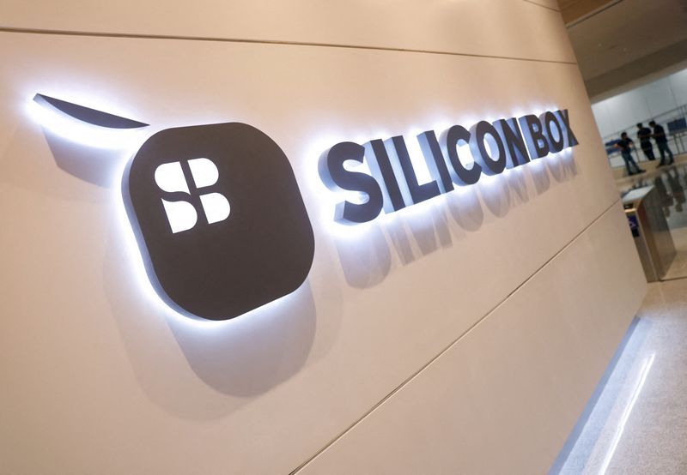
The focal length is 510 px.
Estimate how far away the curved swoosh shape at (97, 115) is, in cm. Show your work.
Opposite edges: (34, 97), (144, 127)
True size: about 29.2 cm
Apparent size = sqrt((144 - 34)^2 + (127 - 97)^2) = 114 px
Distance from the camera = focal length * true size / apparent size = 510 * 29.2 / 114 = 130.6 cm
